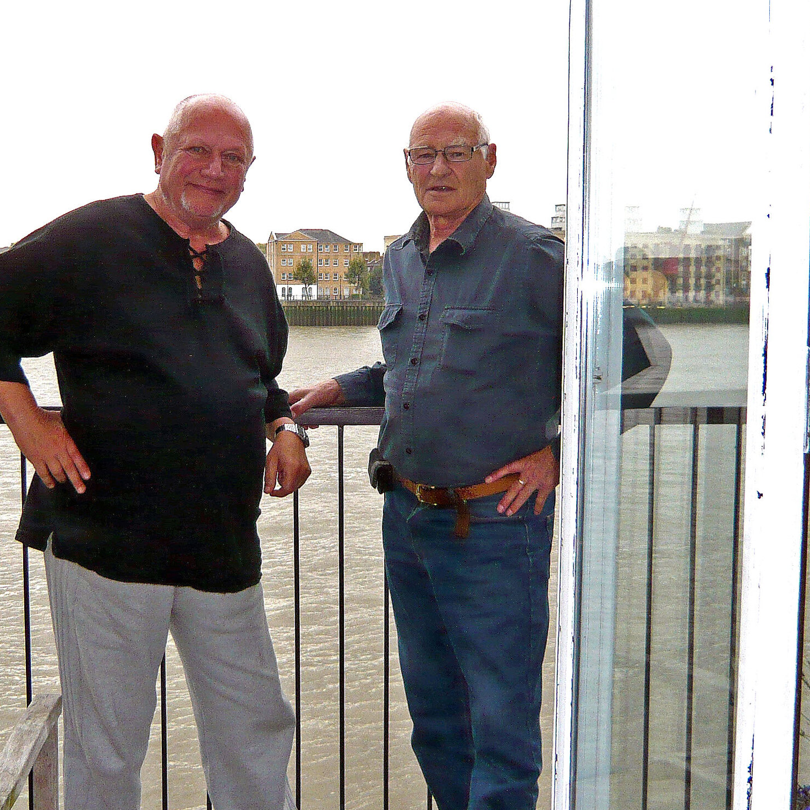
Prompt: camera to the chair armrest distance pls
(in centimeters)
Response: Approximately 190 centimeters

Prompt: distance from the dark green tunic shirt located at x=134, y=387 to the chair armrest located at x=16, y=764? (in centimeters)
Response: Approximately 68 centimeters

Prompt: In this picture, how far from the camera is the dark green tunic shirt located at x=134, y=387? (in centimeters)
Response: Approximately 199 centimeters

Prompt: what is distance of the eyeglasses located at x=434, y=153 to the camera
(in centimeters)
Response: Approximately 208 centimeters

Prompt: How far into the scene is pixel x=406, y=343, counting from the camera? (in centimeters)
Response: Approximately 210 centimeters

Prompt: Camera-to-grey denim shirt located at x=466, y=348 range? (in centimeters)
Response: Approximately 201 centimeters

